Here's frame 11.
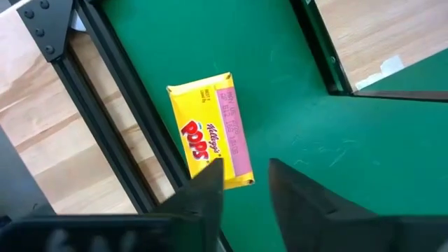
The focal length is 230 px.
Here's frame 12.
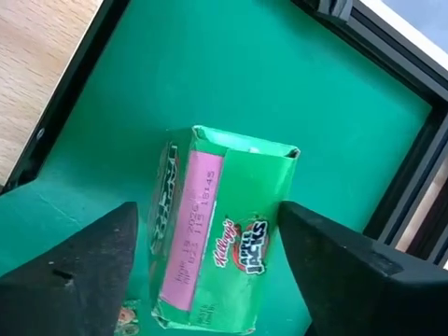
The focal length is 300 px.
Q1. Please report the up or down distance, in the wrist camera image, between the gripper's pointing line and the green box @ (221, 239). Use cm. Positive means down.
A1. 0.3

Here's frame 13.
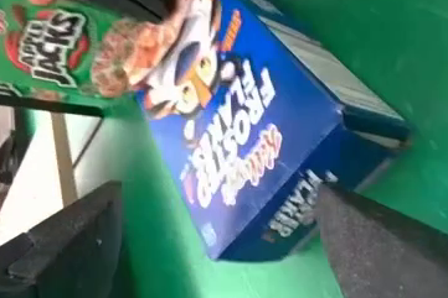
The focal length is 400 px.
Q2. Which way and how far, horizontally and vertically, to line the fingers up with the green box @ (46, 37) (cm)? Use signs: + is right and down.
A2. [-8.5, -2.8]

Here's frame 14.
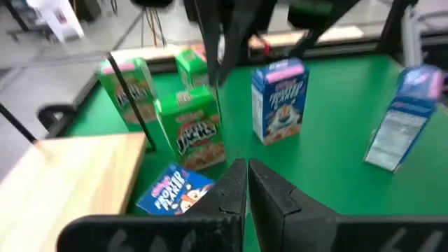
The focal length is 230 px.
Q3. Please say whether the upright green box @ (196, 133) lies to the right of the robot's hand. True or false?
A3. false

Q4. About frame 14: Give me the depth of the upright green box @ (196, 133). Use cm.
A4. 30.2

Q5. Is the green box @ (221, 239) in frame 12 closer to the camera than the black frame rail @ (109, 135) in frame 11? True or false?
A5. true

